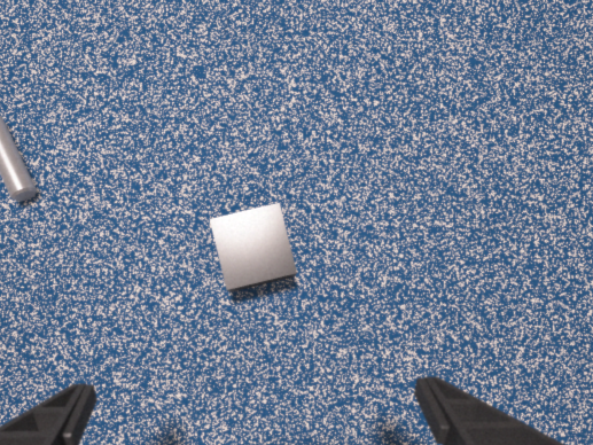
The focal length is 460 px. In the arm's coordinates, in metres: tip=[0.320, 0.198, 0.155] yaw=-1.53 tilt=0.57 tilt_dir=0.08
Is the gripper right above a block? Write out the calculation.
Block: at (254, 248)
Where the gripper would land: (260, 356)
Offset right in the picture ≈ -0.002 m
Offset up in the picture ≈ 0.052 m
Picture right, in the arm's axes = (cos(yaw), sin(yaw)) = (cos(-1.53), sin(-1.53)) = (0.041, -0.999)
Picture up, in the arm's axes = (-sin(yaw), cos(yaw)) = (0.999, 0.041)
Move = offset right * picture right + offset up * picture up = -0.002 * (0.041, -0.999) + 0.052 * (0.999, 0.041) = (0.052, 0.004) m
Target = tip + move = (0.320, 0.198) + (0.052, 0.004) = (0.372, 0.202) m
Distance to move = sqrt(0.052^2 + 0.004^2) = 0.052 m
Lined up (within 0.02 m)? 0.052 >= 0.02, so no
